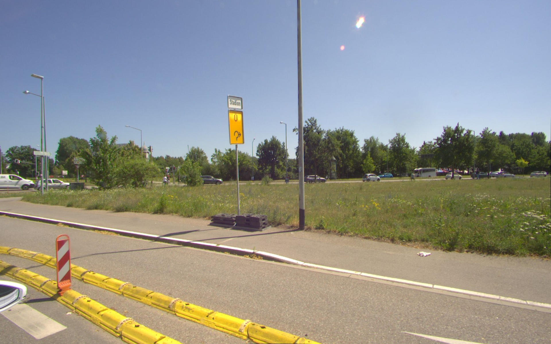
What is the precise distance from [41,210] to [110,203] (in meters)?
2.79

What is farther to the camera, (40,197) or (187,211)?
(40,197)

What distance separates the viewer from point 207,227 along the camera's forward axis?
26.2ft

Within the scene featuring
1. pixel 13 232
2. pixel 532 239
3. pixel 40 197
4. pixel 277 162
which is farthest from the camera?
pixel 277 162

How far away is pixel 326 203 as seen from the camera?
1331cm

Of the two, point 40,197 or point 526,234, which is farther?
point 40,197

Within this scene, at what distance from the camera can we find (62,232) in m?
8.16

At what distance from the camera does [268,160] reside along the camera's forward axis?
71304mm

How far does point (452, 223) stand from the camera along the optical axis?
22.5 ft

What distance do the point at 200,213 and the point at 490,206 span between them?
32.6ft

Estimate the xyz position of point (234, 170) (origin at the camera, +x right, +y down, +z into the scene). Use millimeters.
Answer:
(-11192, -1610, 75136)

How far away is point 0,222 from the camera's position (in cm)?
1021

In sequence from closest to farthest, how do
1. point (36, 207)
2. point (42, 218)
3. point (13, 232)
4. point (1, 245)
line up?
point (1, 245) < point (13, 232) < point (42, 218) < point (36, 207)

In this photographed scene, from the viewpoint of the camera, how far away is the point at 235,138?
305 inches

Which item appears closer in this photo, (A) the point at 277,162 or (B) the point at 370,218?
(B) the point at 370,218

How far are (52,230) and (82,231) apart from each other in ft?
3.68

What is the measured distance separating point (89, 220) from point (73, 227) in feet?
2.16

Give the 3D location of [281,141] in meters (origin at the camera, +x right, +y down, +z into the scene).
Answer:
(1.30, -8.76, 71.96)

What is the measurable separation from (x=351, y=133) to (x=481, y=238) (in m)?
73.1

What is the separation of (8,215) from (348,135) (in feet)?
230

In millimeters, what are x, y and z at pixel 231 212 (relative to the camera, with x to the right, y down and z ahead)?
(-1588, 1208, 10027)

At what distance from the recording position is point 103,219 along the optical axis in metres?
9.71

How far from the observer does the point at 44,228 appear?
8.84m
